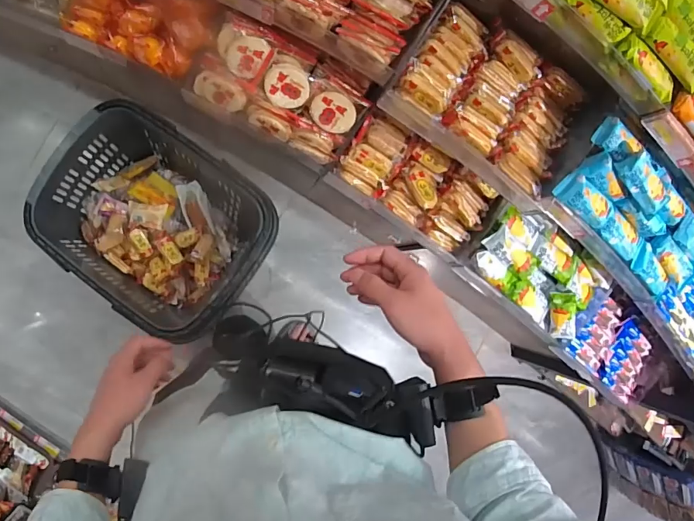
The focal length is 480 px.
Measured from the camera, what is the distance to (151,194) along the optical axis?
113.1 centimetres

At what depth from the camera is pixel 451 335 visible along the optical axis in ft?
1.485

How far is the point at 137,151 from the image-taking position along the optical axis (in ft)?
3.854

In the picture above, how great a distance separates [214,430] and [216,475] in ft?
0.206

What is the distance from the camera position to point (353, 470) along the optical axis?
0.379m

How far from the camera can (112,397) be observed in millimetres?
459

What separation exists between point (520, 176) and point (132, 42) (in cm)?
68.5

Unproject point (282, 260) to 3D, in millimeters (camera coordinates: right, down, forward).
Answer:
(-195, 1, 1442)

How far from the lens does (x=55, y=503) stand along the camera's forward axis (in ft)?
1.144

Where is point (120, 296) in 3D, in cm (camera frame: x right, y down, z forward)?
(-49.0, 7.2, 95.2)

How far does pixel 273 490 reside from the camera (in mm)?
311

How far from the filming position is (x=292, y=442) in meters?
0.377

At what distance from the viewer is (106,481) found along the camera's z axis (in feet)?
1.371

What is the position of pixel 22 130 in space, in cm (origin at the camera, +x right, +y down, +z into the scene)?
(-100.4, -46.4, 123.5)

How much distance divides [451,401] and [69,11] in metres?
0.913
